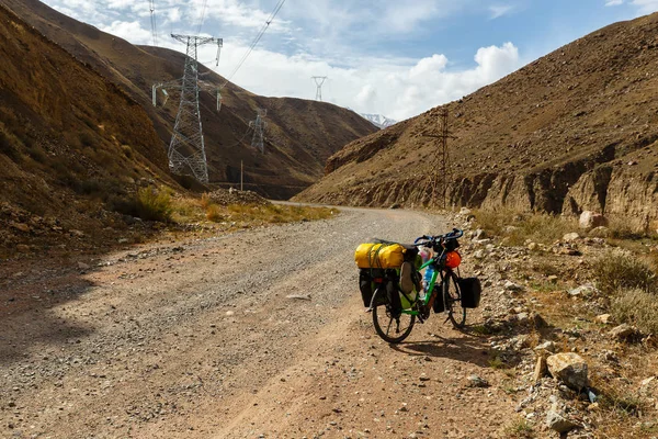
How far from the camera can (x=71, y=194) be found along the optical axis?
47.3 feet

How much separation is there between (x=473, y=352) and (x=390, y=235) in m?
11.1

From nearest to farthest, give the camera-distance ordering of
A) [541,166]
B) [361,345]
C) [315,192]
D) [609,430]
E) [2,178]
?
[609,430] → [361,345] → [2,178] → [541,166] → [315,192]

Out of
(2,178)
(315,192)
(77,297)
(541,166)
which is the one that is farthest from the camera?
(315,192)

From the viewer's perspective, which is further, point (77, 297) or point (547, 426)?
point (77, 297)

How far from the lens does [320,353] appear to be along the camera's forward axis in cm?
548

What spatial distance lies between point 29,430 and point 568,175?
38355 mm

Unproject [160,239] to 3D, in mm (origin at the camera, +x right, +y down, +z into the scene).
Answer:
(-5163, 622, 13414)

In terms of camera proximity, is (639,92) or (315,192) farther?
(315,192)

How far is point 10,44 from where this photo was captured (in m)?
19.5

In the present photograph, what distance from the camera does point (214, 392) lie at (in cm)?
445

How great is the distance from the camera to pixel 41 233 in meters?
10.9

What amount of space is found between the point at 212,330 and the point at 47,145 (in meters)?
14.7

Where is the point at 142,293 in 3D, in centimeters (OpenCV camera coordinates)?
(-330, 131, 772)

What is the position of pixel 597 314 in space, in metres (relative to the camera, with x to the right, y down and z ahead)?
(4.02, 1.42, 6.56)

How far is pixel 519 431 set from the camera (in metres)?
3.78

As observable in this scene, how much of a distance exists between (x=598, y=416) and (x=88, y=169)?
1830 cm

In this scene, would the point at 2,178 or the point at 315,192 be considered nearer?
the point at 2,178

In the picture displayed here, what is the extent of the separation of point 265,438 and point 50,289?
227 inches

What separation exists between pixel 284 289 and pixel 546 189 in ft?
109

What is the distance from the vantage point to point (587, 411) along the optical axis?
4.02 m

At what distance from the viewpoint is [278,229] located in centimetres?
1747

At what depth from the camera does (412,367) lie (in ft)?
16.9
